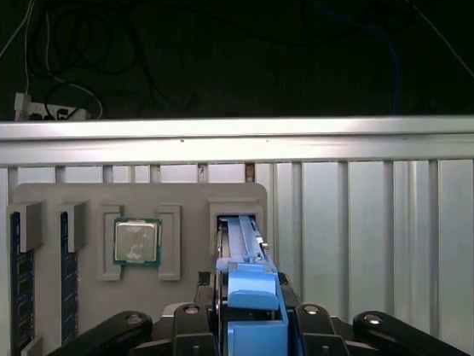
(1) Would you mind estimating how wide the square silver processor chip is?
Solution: 3.3 cm
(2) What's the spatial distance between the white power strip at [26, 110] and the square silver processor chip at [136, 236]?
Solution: 102.7 cm
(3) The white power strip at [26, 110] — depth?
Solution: 108.9 cm
